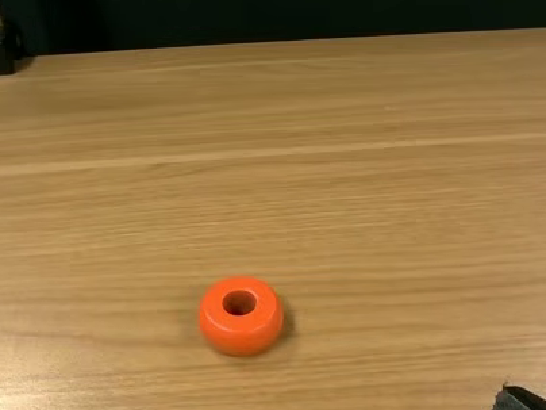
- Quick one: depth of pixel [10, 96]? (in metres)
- 0.498 metres
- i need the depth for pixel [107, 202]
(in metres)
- 0.364 metres
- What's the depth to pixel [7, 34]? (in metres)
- 0.546 metres
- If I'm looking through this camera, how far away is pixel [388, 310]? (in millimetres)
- 290 millimetres
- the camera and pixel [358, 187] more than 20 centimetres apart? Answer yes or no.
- yes
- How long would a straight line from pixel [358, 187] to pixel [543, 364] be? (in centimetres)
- 16.5 centimetres
